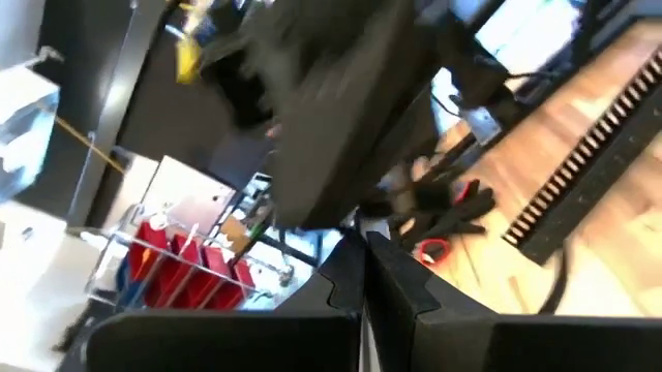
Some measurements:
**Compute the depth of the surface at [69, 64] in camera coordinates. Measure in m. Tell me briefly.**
The surface at [69, 64] sits 3.30 m from the camera.

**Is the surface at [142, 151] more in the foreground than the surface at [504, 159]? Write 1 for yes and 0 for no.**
0

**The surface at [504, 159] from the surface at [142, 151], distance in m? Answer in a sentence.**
Going straight from the surface at [504, 159] to the surface at [142, 151] covers 3.94 m.

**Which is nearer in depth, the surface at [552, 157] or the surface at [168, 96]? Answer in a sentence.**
Of the surface at [552, 157] and the surface at [168, 96], the lower depth value goes to the surface at [552, 157].

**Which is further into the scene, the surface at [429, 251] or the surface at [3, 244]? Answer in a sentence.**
Comparing the surface at [3, 244] and the surface at [429, 251], the more distant object is the surface at [3, 244].

